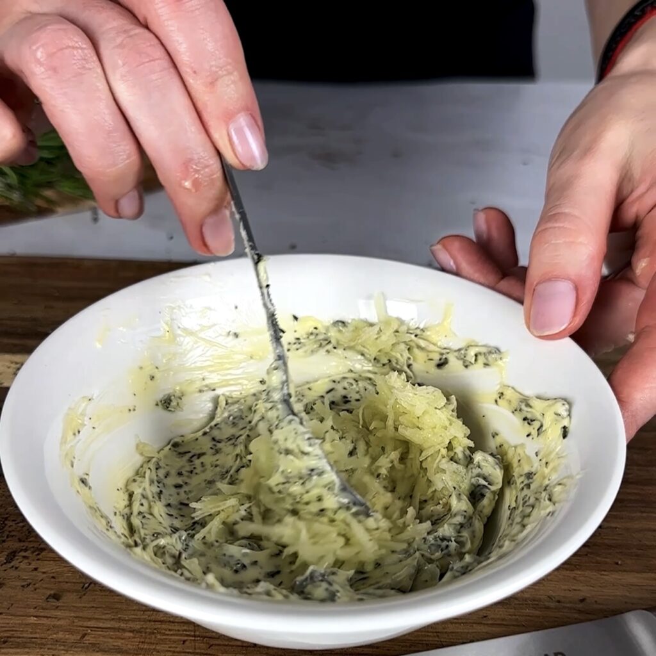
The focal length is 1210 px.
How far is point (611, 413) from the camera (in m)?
0.32
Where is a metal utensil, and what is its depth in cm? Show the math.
Position in the image: (281, 355)
Opposite edges: (221, 155), (355, 510)
Size in the image = sqrt((355 - 221)^2 + (510 - 155)^2) = 379 px
True size: about 11.0 cm
Depth = focal length * true size / size in the image = 1210 * 11.0 / 379 = 35.1 cm
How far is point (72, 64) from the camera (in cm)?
33.7
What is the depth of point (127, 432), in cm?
36.3
